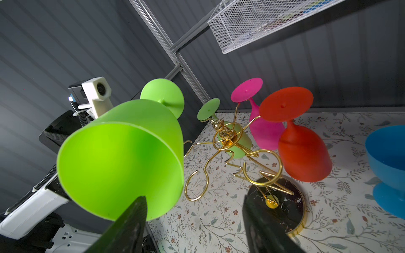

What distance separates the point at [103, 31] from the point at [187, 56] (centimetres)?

41.5 cm

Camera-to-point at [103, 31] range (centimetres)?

66.1 cm

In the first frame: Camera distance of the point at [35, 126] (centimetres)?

55.9 cm

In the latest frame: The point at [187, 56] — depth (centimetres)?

81.3 cm

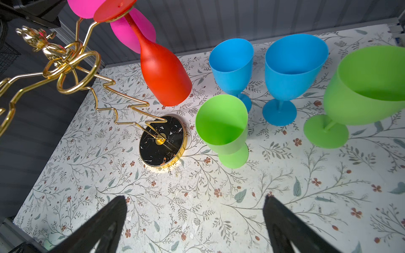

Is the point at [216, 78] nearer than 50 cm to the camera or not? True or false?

true

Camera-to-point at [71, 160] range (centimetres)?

55.5 cm

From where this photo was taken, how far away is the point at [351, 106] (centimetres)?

18.4 cm

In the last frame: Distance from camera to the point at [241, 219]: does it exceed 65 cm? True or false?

false

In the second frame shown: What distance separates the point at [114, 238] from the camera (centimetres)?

8.2 cm

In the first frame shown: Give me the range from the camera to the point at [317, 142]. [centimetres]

25.1 cm

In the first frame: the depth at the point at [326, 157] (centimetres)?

26.1 cm

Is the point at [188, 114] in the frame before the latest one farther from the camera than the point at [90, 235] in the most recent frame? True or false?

true

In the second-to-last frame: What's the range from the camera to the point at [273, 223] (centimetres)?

6.8 cm

